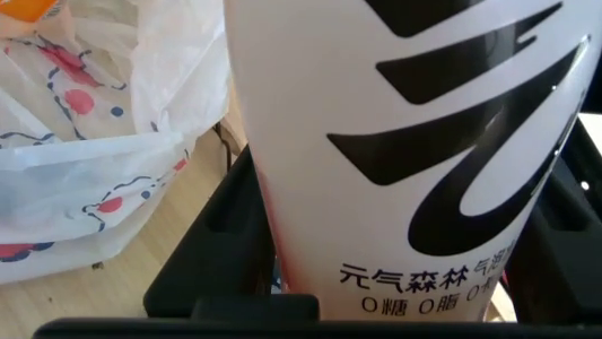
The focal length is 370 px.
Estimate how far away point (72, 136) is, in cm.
19.9
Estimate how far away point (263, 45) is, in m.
0.055
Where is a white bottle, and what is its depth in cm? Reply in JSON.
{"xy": [425, 101], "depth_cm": 5.4}
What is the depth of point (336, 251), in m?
0.071
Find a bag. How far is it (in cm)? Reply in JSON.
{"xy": [110, 182], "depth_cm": 16.6}
